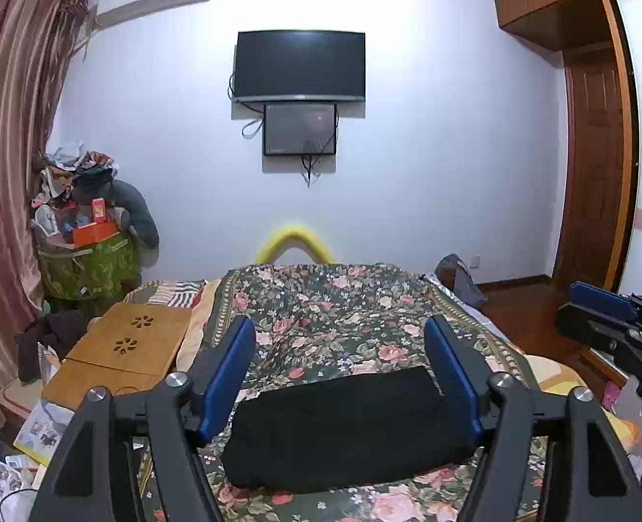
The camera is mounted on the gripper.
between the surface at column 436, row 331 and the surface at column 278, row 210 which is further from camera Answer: the surface at column 278, row 210
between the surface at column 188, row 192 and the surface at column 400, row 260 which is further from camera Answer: the surface at column 400, row 260
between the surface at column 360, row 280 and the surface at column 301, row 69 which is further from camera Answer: the surface at column 301, row 69
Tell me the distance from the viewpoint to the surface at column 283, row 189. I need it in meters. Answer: 1.67 meters
